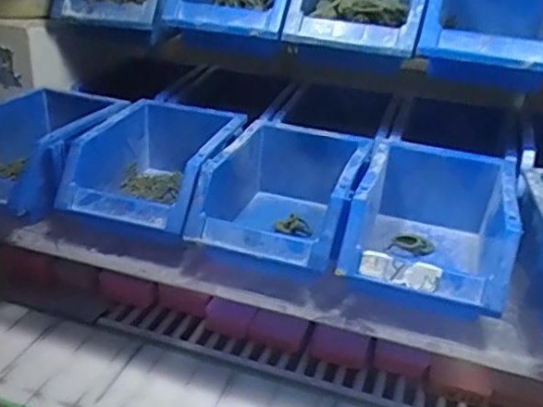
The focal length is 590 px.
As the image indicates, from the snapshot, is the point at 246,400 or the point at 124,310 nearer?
the point at 246,400

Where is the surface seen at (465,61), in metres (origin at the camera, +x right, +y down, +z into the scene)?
(0.170, -0.124, 0.545)

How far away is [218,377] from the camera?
1.733ft

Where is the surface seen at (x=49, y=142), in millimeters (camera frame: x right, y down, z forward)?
(-202, -55, 534)

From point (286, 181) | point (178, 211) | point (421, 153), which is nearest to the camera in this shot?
point (178, 211)

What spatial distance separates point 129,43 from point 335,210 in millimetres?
354

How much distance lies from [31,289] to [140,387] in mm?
190

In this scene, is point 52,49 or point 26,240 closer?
point 26,240

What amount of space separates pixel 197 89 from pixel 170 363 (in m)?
0.367

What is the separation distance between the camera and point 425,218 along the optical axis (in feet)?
1.945

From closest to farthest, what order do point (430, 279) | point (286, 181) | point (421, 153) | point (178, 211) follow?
point (430, 279), point (178, 211), point (421, 153), point (286, 181)

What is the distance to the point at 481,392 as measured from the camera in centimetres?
52.5

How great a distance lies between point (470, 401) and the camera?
0.529 meters

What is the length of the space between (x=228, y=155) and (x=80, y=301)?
23.5cm

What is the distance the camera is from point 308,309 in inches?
18.47

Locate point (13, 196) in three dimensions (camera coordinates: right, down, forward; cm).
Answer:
(-23.3, -0.6, 52.5)

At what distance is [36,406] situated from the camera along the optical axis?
0.478 metres

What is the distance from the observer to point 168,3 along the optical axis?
1.957 feet

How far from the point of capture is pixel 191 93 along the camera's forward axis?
75.3 centimetres

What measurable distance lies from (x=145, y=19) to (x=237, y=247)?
283 millimetres

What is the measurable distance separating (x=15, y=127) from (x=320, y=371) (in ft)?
1.339

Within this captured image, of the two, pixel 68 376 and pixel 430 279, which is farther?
pixel 68 376

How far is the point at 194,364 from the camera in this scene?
0.542 meters
